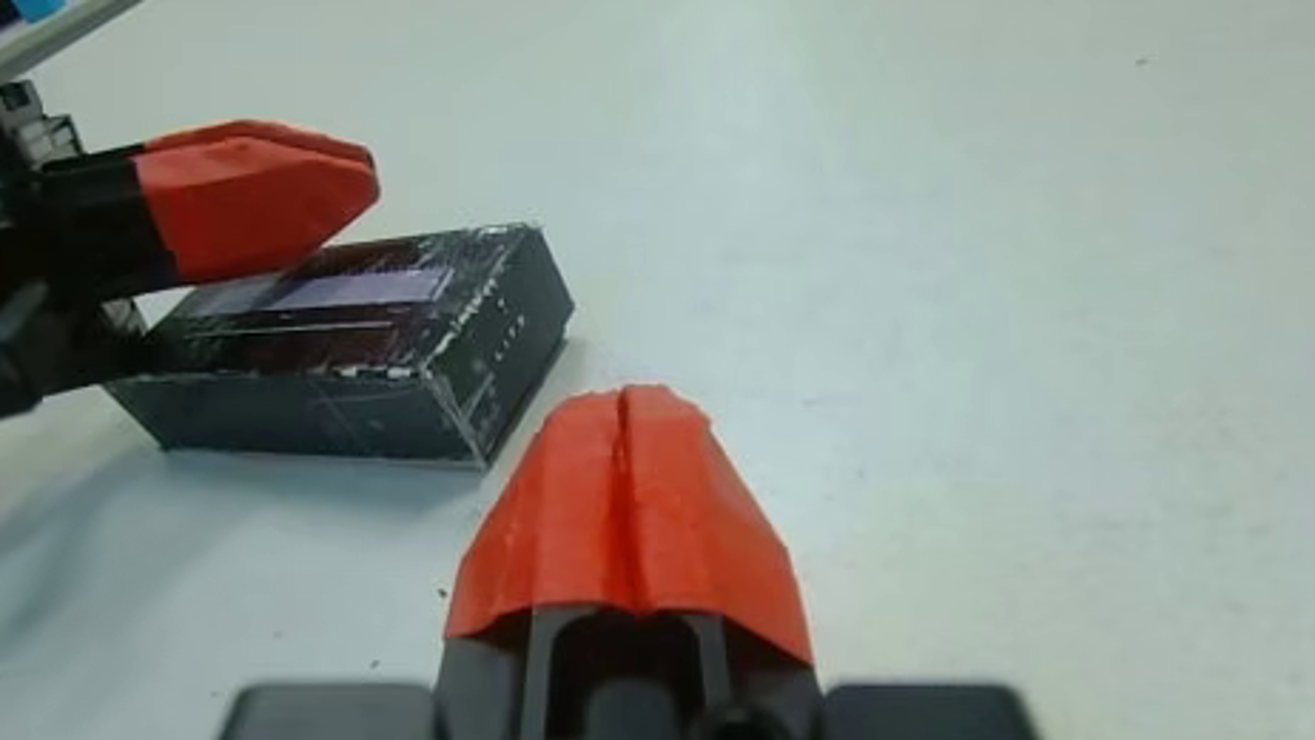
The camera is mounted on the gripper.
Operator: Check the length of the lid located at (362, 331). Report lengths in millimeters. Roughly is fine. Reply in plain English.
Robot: around 118 mm
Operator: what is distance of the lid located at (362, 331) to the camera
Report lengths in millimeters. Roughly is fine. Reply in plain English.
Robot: Estimated at 189 mm.
